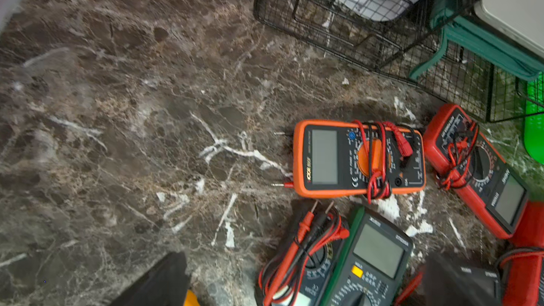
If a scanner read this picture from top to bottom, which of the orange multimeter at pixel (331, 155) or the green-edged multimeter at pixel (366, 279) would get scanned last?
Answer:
The green-edged multimeter.
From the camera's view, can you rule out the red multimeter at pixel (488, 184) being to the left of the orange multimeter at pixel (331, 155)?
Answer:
Yes.
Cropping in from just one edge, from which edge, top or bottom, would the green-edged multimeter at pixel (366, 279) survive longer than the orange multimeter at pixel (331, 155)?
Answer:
Top.
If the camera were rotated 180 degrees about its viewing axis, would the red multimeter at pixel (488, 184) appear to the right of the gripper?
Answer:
No.
